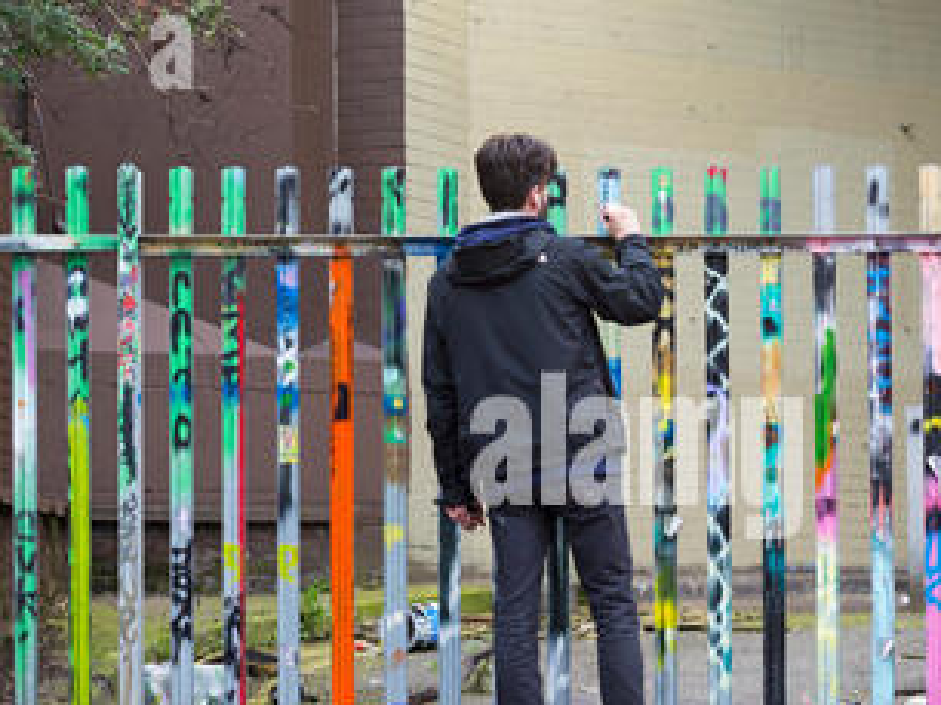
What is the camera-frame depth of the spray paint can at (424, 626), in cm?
1664.1
